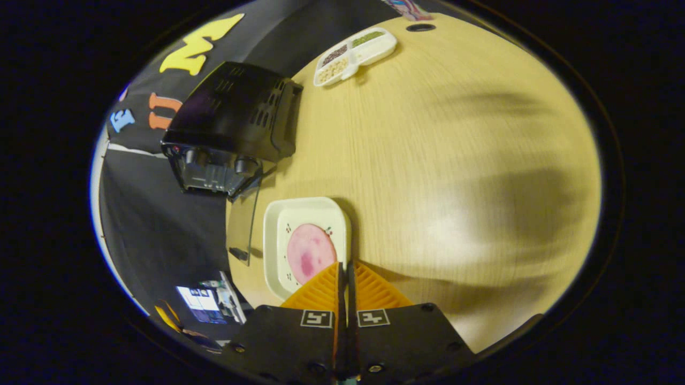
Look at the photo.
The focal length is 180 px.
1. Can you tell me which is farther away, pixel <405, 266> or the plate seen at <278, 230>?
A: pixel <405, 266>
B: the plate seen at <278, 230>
B
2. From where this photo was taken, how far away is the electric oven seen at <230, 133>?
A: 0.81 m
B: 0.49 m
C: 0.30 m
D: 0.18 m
D
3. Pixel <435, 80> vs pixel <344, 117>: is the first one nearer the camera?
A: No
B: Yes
B
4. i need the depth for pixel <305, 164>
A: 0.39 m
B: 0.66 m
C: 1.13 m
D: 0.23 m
D
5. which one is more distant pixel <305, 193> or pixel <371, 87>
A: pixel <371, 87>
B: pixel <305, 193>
B
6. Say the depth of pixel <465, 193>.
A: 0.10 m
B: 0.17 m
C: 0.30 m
A
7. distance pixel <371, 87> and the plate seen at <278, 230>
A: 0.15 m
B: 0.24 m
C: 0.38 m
B
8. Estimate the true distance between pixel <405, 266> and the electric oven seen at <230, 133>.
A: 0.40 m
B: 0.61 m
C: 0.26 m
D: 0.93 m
C
